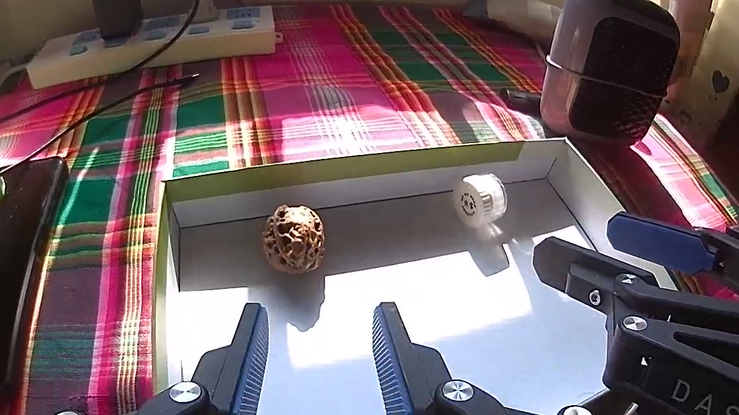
Is the brown walnut too wide to go between the gripper's fingers at their full opening of 4.8 cm?
a: No b: Yes
-> a
left or right: which way should the white power strip move to be centred horizontally in the shot?
a: left b: right
-> b
Left or right: which way does the white power strip travel to reach the brown walnut in this shot?
a: right b: left
-> a
Which way, closer to the camera or farther from it, must the white power strip be carried to arrive at the brown walnut?
a: closer b: farther
-> a
If the robot picked up the white power strip and carried it over to the brown walnut, would it move up or down in the image?
a: down b: up
-> a
